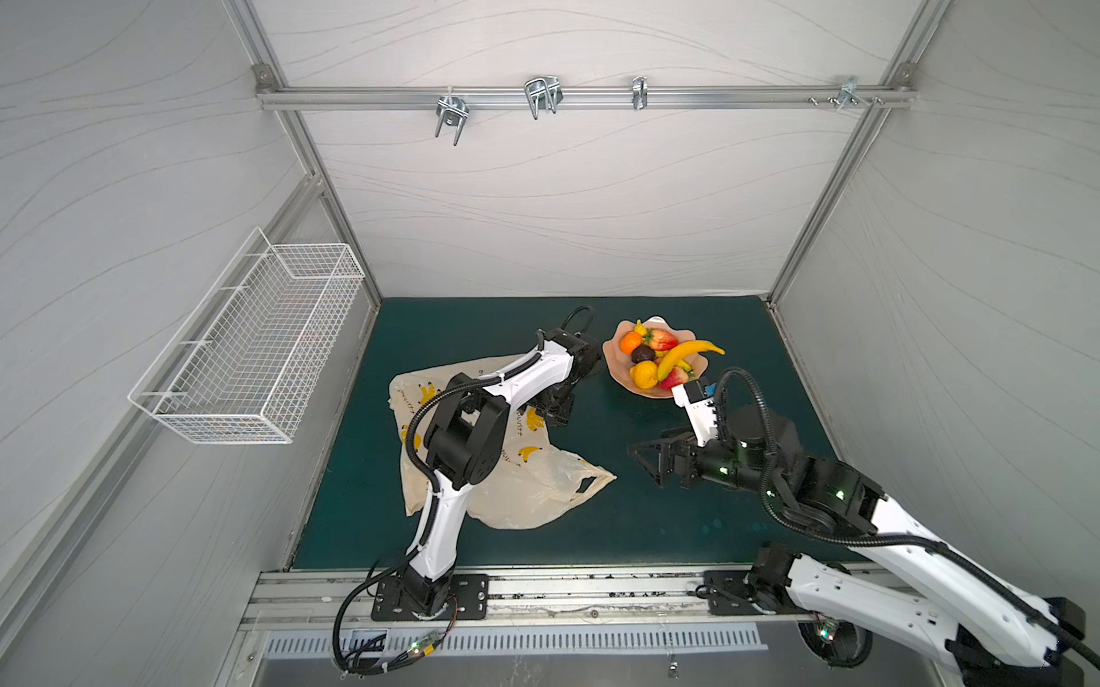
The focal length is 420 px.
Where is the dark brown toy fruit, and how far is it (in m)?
(644, 352), 1.055 m
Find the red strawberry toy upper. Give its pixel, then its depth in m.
(661, 340), 1.041 m
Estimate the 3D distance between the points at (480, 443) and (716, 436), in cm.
34.4
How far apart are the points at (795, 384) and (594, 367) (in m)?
0.579
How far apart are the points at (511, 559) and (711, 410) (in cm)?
50.7
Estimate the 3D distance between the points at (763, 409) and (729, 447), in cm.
13.8
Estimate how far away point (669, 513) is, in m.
0.845
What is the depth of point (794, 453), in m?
0.491
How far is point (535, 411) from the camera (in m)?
0.852
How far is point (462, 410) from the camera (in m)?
0.597
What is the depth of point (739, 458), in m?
0.515
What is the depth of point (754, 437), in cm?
48.6
